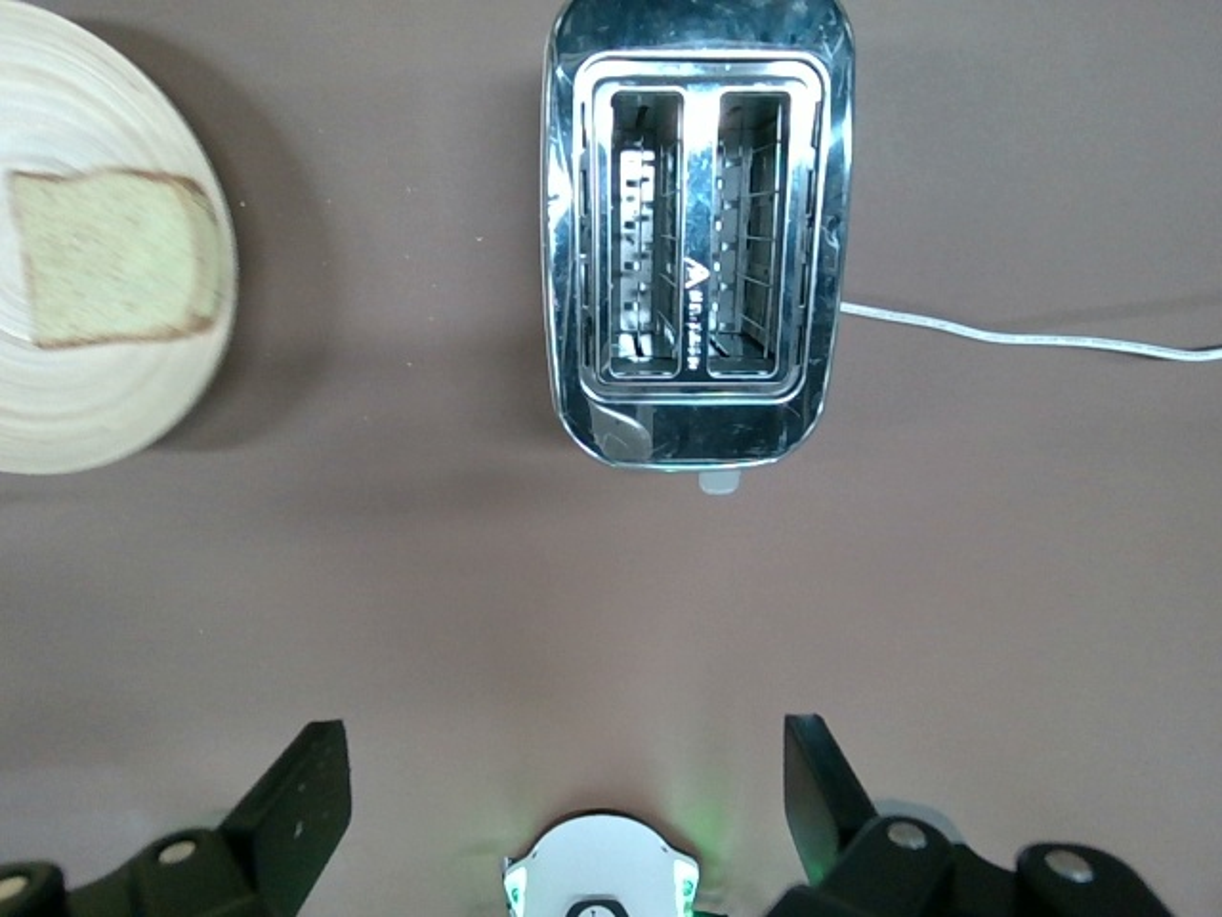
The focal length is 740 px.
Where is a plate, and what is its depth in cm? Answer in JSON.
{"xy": [83, 115], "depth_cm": 48.5}
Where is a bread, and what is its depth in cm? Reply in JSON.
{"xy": [121, 247], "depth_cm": 52.5}
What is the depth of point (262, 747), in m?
0.670
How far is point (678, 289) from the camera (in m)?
0.383
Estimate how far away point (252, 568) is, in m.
0.617
